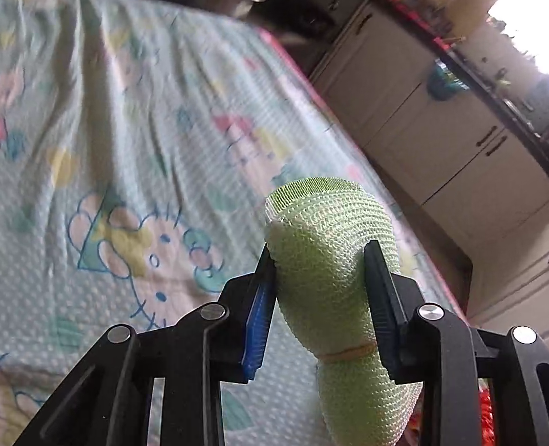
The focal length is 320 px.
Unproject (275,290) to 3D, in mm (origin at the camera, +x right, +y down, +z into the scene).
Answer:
(0, 25, 114)

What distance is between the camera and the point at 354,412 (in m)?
0.109

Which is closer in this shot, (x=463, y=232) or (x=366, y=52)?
(x=366, y=52)

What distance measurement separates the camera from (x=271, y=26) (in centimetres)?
102.3

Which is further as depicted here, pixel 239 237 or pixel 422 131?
pixel 422 131

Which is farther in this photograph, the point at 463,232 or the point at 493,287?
the point at 463,232

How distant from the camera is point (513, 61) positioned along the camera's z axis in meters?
1.250

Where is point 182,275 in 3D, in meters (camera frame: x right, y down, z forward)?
(-0.066, 0.038, 0.217)

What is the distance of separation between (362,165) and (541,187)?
4.086 ft

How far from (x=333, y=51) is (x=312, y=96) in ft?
3.494

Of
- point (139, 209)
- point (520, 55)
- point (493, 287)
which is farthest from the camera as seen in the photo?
point (520, 55)

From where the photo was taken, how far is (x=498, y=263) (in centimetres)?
117.3

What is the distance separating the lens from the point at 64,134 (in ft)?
0.711

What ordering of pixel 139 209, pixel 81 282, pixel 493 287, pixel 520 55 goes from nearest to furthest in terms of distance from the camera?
pixel 81 282, pixel 139 209, pixel 493 287, pixel 520 55

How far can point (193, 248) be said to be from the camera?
23.3 cm

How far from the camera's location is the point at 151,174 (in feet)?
0.813

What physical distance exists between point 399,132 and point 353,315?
4.715 ft

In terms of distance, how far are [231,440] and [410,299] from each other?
155mm

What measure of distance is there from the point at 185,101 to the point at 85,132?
0.121 meters

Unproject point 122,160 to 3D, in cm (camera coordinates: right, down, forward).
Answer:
(-12.7, -4.7, 23.7)

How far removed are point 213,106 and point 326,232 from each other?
10.62 inches

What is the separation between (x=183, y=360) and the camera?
0.069 meters

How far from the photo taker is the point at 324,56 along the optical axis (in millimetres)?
1353
